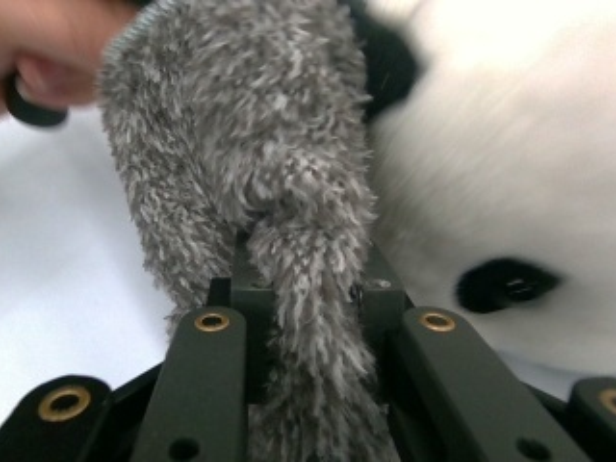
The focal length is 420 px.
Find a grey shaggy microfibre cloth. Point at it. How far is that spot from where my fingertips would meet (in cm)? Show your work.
Where the fingertips would meet: pixel (298, 255), depth ≈ 11.2 cm
Grey shaggy microfibre cloth: pixel (243, 162), depth ≈ 8.7 cm
Ahead = object depth − fingertip depth = 8.7 − 11.2 = -2.5 cm
Right of the fingertips ≈ -1.3 cm
Down from the fingertips ≈ -2.1 cm
Total distance = √(ahead² + right² + down²) = √((-2.5)² + (-1.3)² + (-2.1)²) = 3.5 cm
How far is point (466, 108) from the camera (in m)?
0.106
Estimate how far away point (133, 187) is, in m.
0.099
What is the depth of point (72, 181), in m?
0.250
